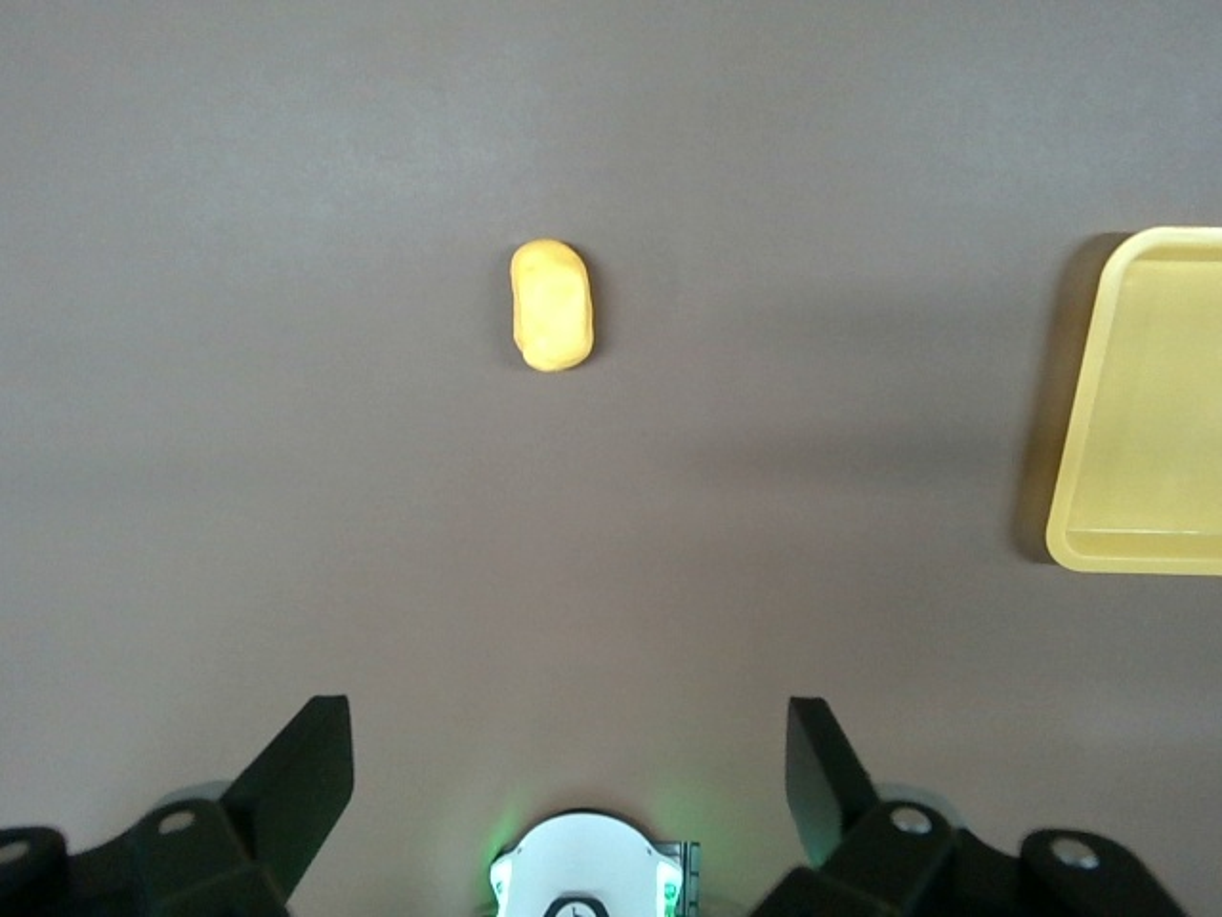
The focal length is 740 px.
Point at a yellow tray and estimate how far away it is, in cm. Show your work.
Location: (1138, 482)
Edge pixels: (1134, 235), (1134, 572)
Size in the image = 572 - 235 = 337 px
True size ≈ 25.7 cm
Depth = focal length × true size / size in the image = 740 × 25.7 / 337 = 56.4 cm
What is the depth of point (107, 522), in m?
0.630
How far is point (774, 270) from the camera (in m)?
0.541
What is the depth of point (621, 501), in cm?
60.1
